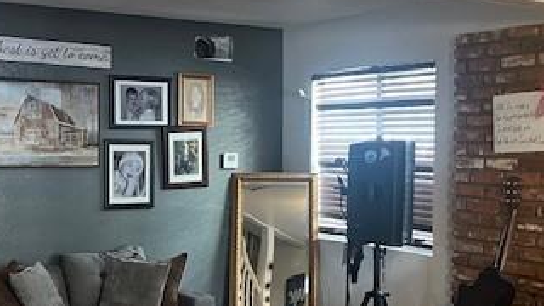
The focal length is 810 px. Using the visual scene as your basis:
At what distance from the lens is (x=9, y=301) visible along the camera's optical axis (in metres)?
4.26

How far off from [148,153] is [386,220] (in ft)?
5.47

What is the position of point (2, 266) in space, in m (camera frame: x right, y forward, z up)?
(-1.54, 4.58, -0.65)

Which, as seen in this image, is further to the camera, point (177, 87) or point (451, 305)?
point (177, 87)

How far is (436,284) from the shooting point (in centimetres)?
460

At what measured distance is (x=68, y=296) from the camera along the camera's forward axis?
4690 mm

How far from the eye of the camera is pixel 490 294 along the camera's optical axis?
3.93 metres

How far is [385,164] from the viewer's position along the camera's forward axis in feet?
14.8

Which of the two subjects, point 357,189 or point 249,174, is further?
point 249,174

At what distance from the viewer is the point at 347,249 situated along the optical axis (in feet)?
16.0

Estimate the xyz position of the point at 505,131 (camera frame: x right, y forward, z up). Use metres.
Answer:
(1.19, 4.16, 0.11)

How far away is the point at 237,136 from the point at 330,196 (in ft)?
2.54

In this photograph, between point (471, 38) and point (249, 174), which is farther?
point (249, 174)

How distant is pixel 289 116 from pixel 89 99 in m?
1.51

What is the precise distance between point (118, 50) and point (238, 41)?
92 centimetres

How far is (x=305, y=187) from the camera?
5.50m

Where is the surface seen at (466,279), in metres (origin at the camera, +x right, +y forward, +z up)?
(1.05, 4.40, -0.69)

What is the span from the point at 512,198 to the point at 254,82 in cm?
225

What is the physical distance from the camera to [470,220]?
14.3 ft

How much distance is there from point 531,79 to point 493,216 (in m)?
0.73

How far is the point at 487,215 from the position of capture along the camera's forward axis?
14.0ft
